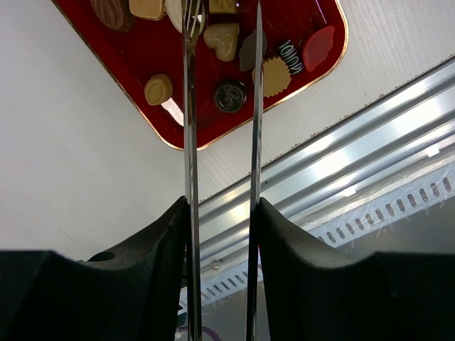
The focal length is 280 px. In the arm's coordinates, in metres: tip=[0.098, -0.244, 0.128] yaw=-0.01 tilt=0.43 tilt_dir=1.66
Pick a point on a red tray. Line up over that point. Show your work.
Red tray: at (135, 55)
Going straight down, the gripper lands at: (228, 135)
Offset right in the image ≈ -0.076 m
Offset up in the image ≈ 0.069 m
Image right, in the arm's axes = (cos(yaw), sin(yaw)) = (cos(-0.01), sin(-0.01)) = (1.000, -0.010)
Image up, in the arm's axes = (-sin(yaw), cos(yaw)) = (0.010, 1.000)
Move = offset right × image right + offset up × image up = -0.076 × (1.000, -0.010) + 0.069 × (0.010, 1.000) = (-0.075, 0.070) m
New position = tip + move = (0.098, -0.244) + (-0.075, 0.070) = (0.023, -0.174) m
Length of the move = √((-0.075)² + 0.070²) = 0.103 m
Lined up already (within 0.02 m)? 0.103 ≥ 0.02, so no
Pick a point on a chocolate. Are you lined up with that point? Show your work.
Chocolate: at (112, 12)
Going straight down, the gripper lands at: (228, 135)
Offset right in the image ≈ -0.082 m
Offset up in the image ≈ 0.098 m
Image right, in the arm's axes = (cos(yaw), sin(yaw)) = (cos(-0.01), sin(-0.01)) = (1.000, -0.010)
Image up, in the arm's axes = (-sin(yaw), cos(yaw)) = (0.010, 1.000)
Move = offset right × image right + offset up × image up = -0.082 × (1.000, -0.010) + 0.098 × (0.010, 1.000) = (-0.081, 0.099) m
New position = tip + move = (0.098, -0.244) + (-0.081, 0.099) = (0.017, -0.145) m
Length of the move = √((-0.081)² + 0.099²) = 0.128 m
Lined up (within 0.02 m)? 0.128 ≥ 0.02, so no
